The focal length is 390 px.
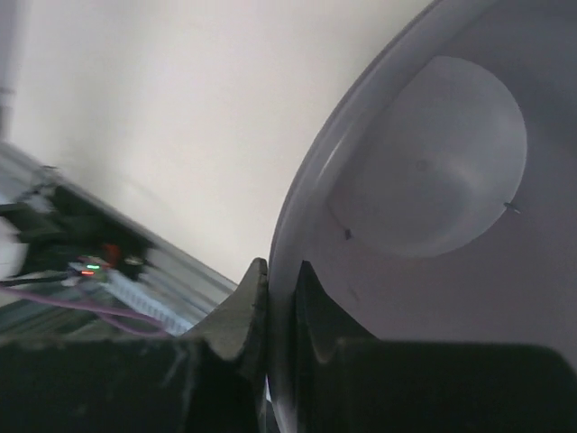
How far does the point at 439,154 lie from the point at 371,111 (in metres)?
0.100

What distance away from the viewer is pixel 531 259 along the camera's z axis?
18.0 cm

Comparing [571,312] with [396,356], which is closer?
[396,356]

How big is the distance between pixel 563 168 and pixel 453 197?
0.046 meters

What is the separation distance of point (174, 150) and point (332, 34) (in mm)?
241

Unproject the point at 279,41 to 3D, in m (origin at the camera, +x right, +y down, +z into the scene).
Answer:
(-0.010, -0.195, 0.427)

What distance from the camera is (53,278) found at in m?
0.588

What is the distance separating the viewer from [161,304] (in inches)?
21.85

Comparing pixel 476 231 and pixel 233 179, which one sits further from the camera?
pixel 233 179

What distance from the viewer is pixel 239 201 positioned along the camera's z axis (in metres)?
0.482

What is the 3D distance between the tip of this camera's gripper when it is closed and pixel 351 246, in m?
0.044

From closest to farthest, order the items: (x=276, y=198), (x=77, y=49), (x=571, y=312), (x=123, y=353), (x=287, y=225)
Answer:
1. (x=123, y=353)
2. (x=287, y=225)
3. (x=571, y=312)
4. (x=276, y=198)
5. (x=77, y=49)

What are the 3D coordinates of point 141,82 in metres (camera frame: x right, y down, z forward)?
(-0.191, -0.175, 0.501)

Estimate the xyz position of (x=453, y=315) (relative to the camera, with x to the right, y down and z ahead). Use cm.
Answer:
(7.8, 4.6, 18.2)

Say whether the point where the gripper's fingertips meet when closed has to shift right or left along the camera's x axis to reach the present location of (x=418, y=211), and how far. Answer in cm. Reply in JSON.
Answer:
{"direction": "right", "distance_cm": 6.5}

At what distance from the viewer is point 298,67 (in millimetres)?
425

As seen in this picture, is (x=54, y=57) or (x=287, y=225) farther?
(x=54, y=57)

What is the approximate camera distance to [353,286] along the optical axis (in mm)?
174

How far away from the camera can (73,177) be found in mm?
578

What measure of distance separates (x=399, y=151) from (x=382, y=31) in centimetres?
27.1

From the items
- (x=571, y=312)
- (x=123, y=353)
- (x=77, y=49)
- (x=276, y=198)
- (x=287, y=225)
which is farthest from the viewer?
(x=77, y=49)

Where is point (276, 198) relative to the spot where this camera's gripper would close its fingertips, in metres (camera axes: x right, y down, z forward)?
(-0.012, -0.039, 0.313)

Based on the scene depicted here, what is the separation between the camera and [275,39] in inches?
16.87

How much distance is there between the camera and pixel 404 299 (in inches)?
7.15

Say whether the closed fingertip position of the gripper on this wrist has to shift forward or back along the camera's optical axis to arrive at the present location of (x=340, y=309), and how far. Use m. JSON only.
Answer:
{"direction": "back", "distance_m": 0.057}

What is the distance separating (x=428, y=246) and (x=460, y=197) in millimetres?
28

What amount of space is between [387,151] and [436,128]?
0.077 feet
